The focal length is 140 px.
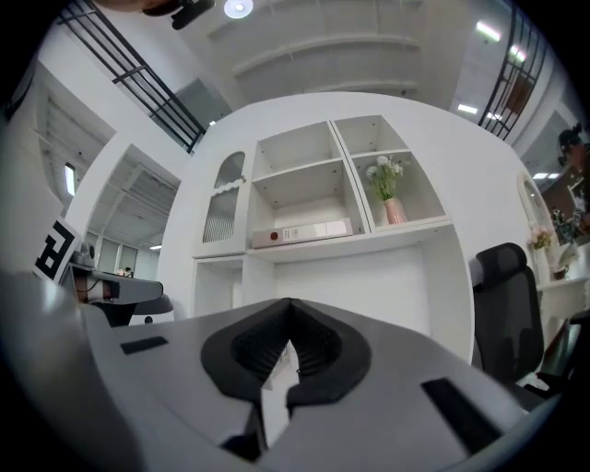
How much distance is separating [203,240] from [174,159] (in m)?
1.960

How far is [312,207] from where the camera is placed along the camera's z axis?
2.425 feet

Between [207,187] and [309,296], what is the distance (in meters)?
0.780

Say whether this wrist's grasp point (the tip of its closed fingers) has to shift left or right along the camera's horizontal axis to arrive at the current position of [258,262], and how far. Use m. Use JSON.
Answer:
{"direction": "left", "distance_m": 0.137}

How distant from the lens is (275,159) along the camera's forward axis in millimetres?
846

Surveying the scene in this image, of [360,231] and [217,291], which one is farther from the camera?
[217,291]

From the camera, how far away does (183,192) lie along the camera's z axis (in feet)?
4.280

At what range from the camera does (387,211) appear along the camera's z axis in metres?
0.477

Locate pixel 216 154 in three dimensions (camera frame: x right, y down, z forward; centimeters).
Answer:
(-89.5, -90.6, 134.7)

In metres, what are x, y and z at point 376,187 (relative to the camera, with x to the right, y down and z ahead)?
(0.330, -0.184, 0.497)

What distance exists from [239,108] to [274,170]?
3800mm

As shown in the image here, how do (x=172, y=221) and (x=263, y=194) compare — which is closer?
(x=263, y=194)

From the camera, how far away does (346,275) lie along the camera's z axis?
58.8 cm

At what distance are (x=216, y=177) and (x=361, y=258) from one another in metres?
0.867

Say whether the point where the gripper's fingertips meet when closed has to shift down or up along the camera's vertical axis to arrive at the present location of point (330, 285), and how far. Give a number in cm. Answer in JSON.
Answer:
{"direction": "down", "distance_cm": 18.1}

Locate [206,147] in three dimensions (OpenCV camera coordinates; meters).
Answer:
(-1.200, -1.176, 1.551)

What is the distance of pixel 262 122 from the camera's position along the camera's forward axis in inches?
51.14

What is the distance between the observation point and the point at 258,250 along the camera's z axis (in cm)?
46.6

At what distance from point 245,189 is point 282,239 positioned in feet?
0.972

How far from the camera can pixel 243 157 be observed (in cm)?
67.4

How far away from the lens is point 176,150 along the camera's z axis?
151.1 cm

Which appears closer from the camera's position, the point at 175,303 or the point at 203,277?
the point at 203,277

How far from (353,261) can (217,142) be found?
2039mm

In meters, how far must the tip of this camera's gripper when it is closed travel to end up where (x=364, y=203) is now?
0.414

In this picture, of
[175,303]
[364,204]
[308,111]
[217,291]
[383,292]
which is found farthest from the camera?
[308,111]

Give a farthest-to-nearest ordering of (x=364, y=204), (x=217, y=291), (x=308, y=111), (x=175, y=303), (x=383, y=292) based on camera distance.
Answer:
1. (x=308, y=111)
2. (x=175, y=303)
3. (x=217, y=291)
4. (x=383, y=292)
5. (x=364, y=204)

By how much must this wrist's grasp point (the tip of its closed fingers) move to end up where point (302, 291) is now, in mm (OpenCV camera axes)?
(47, 219, 513)
